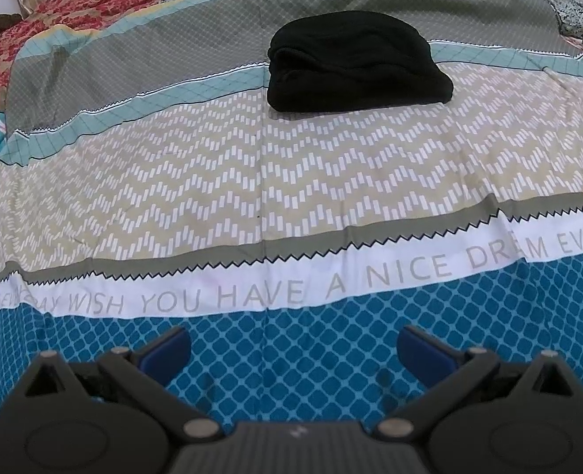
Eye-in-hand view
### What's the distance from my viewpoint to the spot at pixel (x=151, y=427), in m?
approx. 0.055 meters

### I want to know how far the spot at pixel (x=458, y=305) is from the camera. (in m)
approx. 0.190 meters

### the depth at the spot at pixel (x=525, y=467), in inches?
approx. 1.4 inches

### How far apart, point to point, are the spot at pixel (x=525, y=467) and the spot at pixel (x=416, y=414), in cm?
approx. 2.8 centimeters

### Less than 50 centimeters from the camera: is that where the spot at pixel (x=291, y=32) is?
yes

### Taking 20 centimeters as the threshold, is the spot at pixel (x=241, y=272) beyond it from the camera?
yes

